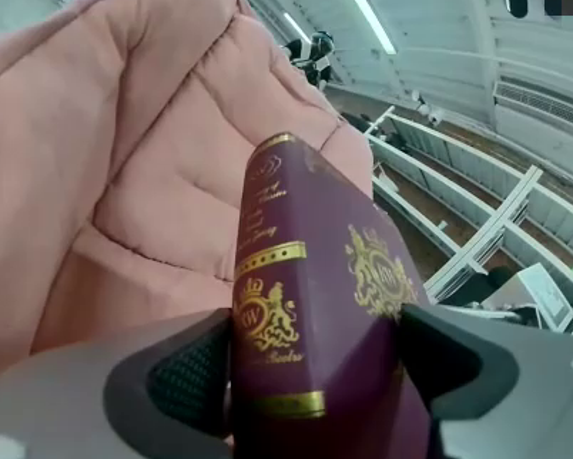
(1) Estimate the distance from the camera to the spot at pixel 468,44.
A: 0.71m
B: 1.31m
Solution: B
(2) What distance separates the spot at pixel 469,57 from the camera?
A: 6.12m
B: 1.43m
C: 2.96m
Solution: B
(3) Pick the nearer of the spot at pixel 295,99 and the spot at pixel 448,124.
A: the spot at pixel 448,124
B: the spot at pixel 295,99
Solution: B
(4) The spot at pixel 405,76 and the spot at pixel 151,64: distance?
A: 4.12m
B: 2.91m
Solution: A
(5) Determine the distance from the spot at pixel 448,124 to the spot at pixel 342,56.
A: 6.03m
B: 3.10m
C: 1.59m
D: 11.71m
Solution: B
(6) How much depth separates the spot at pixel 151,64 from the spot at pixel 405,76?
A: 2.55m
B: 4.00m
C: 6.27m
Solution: A
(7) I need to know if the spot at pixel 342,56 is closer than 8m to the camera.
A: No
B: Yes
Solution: B
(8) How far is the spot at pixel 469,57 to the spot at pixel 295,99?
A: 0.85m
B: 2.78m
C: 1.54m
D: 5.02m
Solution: B
